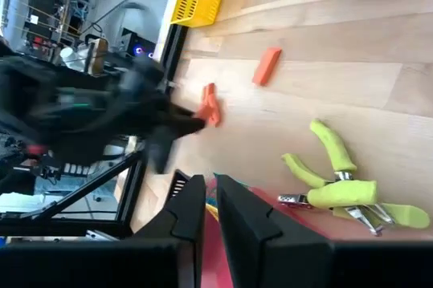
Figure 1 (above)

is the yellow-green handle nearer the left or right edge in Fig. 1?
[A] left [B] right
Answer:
B
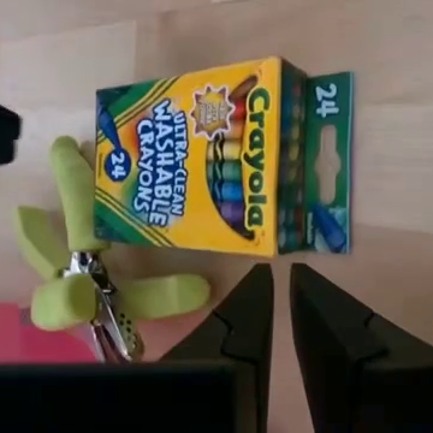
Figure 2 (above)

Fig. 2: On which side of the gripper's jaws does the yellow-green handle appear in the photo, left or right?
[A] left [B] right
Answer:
A
